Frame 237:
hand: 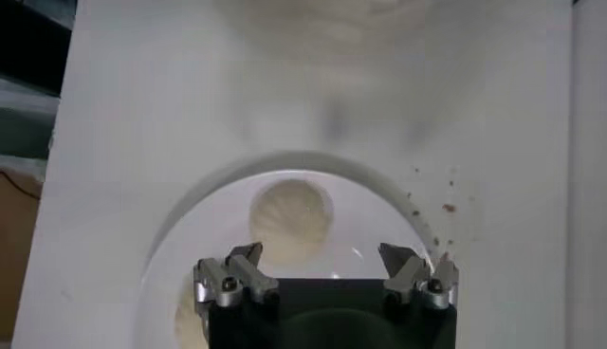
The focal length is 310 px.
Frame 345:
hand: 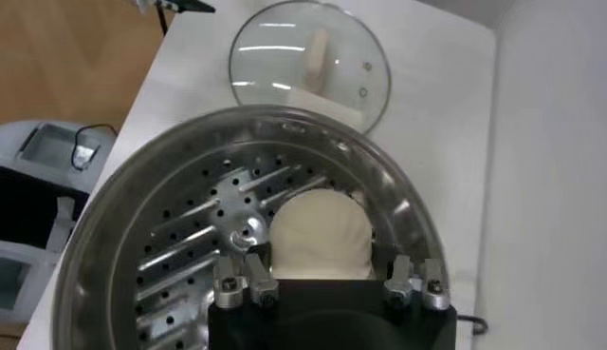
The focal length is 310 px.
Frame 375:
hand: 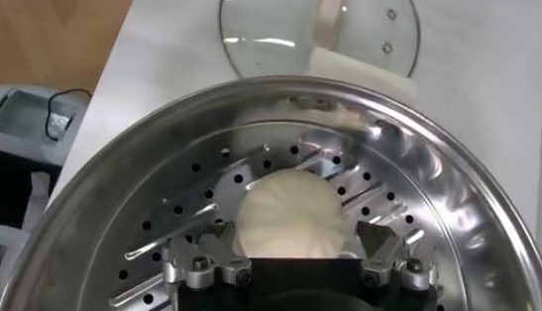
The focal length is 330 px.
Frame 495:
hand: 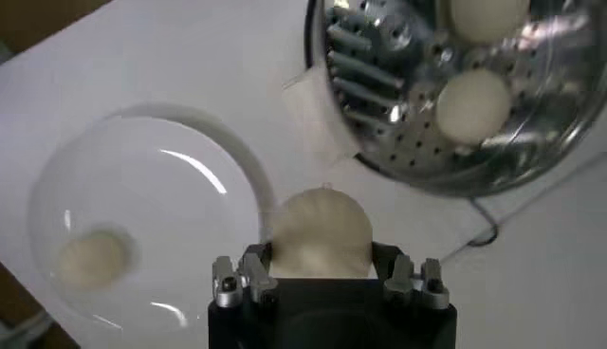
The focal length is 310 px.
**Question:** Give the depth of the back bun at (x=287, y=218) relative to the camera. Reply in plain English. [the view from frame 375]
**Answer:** Close to 207 mm.

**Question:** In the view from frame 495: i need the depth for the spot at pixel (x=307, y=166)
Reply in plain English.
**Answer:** 484 mm or so.

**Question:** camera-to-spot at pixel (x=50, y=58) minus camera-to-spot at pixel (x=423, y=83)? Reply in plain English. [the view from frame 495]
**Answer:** About 72 mm.

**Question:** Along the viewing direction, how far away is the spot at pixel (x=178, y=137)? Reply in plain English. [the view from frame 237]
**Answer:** The camera is 336 mm from the spot at pixel (x=178, y=137).

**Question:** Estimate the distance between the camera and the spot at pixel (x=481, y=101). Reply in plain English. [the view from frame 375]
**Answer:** Looks like 444 mm.

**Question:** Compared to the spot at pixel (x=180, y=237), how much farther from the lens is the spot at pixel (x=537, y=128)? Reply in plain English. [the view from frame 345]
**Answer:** About 171 mm.

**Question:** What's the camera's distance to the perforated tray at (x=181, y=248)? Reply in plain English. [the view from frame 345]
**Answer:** Approximately 298 mm.

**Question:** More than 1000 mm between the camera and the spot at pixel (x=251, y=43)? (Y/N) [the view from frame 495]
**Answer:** N

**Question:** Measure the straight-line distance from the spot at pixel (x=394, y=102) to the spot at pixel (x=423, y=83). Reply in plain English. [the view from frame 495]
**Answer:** About 38 mm.

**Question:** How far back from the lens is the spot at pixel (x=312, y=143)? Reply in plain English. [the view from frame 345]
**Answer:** The camera is 324 mm from the spot at pixel (x=312, y=143).

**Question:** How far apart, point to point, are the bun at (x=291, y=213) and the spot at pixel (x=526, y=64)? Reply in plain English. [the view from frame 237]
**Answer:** Looks like 337 mm.

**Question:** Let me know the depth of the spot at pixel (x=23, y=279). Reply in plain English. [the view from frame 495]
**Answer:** It's roughly 451 mm from the lens.

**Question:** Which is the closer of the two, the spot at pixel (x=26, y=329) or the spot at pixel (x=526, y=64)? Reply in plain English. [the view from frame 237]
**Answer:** That would be the spot at pixel (x=26, y=329).

